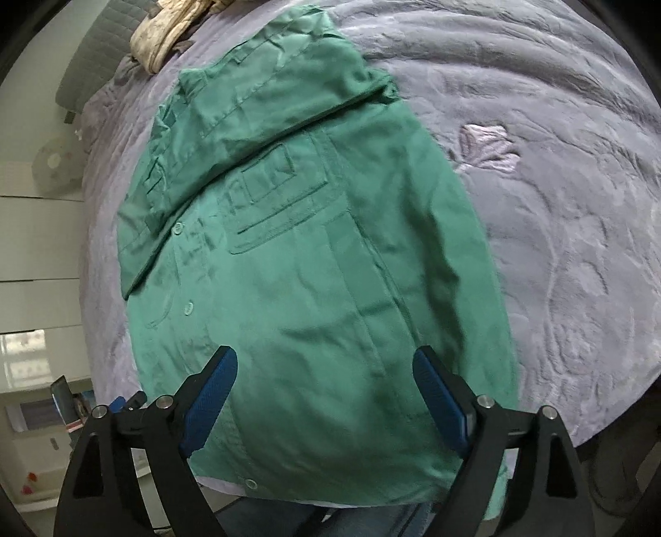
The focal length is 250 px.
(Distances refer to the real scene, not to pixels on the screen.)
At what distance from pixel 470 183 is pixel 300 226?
0.412ft

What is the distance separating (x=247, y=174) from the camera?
229 mm

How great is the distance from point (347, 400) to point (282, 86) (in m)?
0.285

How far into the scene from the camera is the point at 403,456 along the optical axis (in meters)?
0.128

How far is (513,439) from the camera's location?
0.053 metres

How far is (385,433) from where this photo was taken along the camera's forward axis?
13.8 cm

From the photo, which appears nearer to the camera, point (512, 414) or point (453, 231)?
point (512, 414)

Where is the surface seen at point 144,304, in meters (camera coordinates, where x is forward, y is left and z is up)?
(0.326, 0.286, -0.037)

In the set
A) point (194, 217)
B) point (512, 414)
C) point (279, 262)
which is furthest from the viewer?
point (194, 217)

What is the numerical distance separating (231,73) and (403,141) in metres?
0.274

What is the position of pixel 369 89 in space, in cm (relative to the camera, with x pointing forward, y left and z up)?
(16.6, -3.6, 15.9)

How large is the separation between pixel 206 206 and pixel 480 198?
26.4 cm

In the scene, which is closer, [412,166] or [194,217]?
[412,166]

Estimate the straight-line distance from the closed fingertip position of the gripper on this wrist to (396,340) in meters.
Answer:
0.041

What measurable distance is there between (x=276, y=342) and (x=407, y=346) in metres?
0.091

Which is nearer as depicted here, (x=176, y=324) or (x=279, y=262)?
(x=279, y=262)

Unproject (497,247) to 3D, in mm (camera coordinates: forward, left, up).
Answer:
(130, -104, 20)

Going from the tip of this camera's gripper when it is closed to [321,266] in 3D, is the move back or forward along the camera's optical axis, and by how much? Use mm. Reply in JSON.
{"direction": "forward", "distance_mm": 43}

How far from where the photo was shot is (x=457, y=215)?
0.418ft

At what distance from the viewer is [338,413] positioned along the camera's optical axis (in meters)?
0.153

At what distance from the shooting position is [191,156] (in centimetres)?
26.7

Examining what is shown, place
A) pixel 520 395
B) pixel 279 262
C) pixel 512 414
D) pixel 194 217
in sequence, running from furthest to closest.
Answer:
pixel 194 217 → pixel 279 262 → pixel 520 395 → pixel 512 414

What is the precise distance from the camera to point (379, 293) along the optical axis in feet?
0.490

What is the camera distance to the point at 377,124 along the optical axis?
16.5 centimetres

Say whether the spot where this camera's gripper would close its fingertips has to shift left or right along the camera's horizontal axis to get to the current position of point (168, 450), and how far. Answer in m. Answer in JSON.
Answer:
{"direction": "left", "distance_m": 0.045}

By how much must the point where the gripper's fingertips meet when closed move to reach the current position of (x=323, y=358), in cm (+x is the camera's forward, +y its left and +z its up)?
(2.8, 0.3, -1.3)

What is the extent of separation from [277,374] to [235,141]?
22.8 cm
